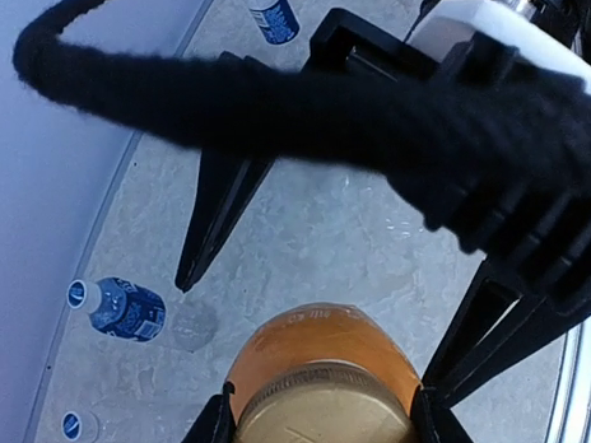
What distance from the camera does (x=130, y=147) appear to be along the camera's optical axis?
0.774 metres

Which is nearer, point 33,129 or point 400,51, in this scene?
point 400,51

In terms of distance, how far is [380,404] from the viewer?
0.082 metres

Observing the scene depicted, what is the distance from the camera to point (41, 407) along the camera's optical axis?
64.6 cm

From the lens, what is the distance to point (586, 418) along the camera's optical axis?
388 mm

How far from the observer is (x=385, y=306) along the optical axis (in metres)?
0.518

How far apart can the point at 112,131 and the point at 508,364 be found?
30.13 inches

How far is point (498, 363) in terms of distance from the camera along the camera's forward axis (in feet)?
0.422

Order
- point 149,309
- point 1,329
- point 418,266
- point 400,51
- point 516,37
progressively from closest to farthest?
point 516,37, point 400,51, point 149,309, point 418,266, point 1,329

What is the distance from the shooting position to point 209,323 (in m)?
0.585

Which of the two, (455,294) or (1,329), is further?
(1,329)

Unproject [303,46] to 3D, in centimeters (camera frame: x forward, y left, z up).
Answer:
(72.4, -1.2, 29.6)

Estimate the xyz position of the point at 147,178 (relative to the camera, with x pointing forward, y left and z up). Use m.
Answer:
(0.723, 0.248, 0.069)

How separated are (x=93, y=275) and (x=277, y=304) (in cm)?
33.0

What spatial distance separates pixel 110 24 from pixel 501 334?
778 millimetres

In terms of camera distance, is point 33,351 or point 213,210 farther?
point 33,351

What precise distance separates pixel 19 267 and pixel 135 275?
19.4 cm

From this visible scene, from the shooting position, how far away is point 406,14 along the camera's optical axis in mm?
682

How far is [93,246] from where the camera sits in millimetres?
721

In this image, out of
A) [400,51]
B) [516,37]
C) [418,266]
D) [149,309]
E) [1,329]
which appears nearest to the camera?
[516,37]

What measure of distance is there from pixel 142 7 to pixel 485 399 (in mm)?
833

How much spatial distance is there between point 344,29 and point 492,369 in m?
0.114

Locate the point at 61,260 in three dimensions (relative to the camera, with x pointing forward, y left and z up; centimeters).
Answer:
(69.2, 39.5, -7.0)
